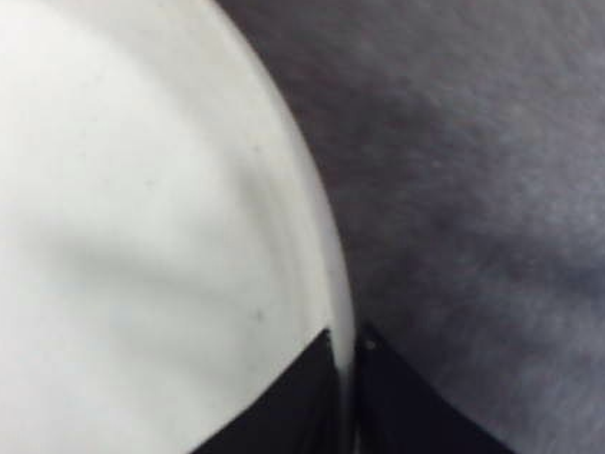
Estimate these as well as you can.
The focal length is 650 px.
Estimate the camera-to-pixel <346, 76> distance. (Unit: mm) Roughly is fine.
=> 162 mm
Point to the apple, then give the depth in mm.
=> This photo doesn't show any apple.
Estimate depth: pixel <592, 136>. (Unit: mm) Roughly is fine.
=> 140 mm
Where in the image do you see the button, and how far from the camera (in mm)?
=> This image doesn't seem to have a button in it.
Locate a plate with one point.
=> <68, 229>
